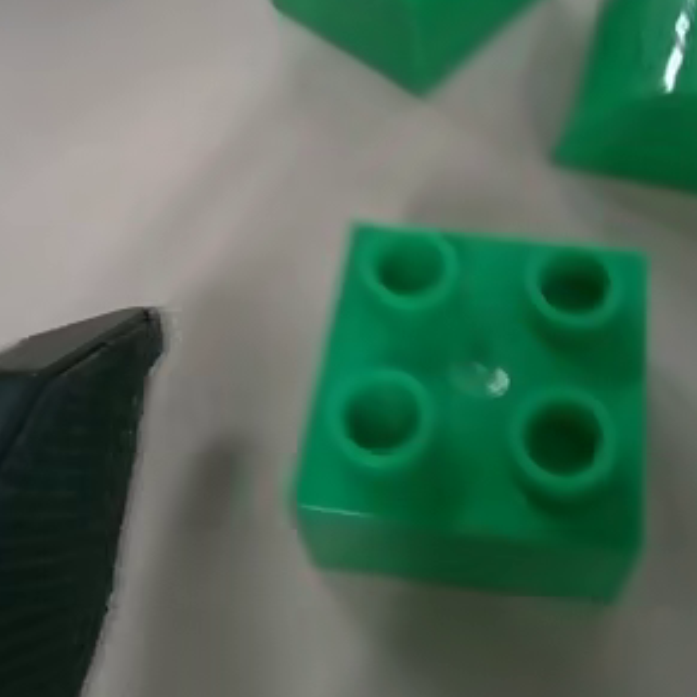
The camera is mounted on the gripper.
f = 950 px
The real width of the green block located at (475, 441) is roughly 31 millimeters.
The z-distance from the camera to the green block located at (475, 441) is 88 millimeters.
